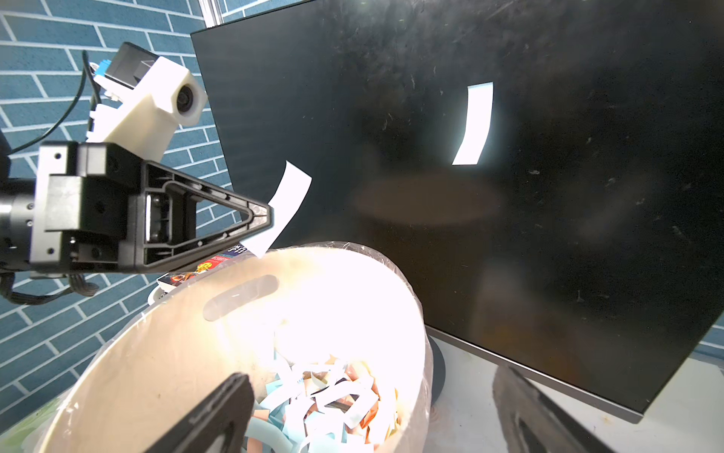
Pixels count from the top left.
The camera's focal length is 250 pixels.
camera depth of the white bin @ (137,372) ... 22.7 cm.
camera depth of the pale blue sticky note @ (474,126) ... 22.6 cm.
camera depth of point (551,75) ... 18.8 cm.
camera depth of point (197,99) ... 19.5 cm.
